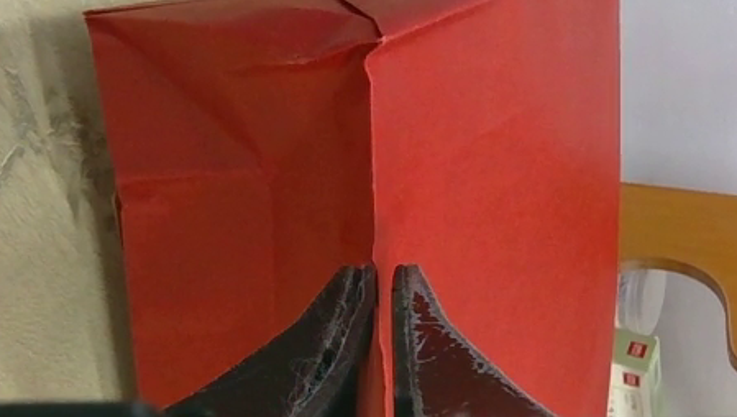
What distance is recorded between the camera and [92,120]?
0.204 m

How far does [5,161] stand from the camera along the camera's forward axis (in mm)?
186

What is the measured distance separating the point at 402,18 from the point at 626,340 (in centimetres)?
43.9

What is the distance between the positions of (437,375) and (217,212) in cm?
10.7

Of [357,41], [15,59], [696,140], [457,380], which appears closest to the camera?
[457,380]

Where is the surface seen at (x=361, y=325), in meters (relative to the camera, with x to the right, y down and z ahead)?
(-0.001, 0.017, 0.108)

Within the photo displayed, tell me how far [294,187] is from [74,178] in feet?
0.240

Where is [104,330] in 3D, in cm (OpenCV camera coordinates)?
(-7.8, 3.6, 21.7)

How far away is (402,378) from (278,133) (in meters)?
0.091

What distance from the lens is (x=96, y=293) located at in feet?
0.699

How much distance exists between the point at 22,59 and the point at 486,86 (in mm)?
123

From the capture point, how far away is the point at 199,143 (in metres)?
0.179

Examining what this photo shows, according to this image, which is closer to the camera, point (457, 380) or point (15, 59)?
point (457, 380)

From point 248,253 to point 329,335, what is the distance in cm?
8.3

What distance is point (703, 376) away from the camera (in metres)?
0.572

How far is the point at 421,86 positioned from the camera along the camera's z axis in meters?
0.168

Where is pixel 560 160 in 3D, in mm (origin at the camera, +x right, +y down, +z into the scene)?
(73, -18, 263)

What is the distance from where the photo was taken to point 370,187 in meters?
0.158

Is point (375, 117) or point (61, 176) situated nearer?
point (375, 117)

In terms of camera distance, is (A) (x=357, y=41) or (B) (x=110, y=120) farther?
(B) (x=110, y=120)

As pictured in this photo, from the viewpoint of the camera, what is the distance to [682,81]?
1.728 feet

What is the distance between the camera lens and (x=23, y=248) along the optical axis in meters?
0.193

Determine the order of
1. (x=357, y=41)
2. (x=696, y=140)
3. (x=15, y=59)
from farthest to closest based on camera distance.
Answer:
(x=696, y=140)
(x=15, y=59)
(x=357, y=41)
